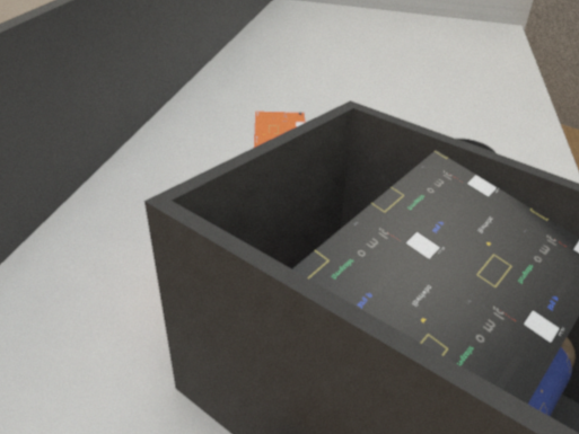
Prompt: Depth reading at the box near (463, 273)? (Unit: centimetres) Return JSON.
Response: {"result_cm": 38.7}

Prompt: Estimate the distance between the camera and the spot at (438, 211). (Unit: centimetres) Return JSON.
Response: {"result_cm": 43.0}

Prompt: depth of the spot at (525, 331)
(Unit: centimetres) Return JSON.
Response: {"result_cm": 35.8}

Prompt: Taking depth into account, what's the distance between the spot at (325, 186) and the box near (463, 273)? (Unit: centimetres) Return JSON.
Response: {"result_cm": 21.6}

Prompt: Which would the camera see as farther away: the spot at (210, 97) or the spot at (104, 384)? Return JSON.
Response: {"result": "spot at (210, 97)"}

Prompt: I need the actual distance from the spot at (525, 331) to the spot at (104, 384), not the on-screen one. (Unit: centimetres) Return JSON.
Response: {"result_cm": 39.3}

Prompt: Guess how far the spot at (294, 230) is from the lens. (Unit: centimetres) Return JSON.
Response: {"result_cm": 55.6}

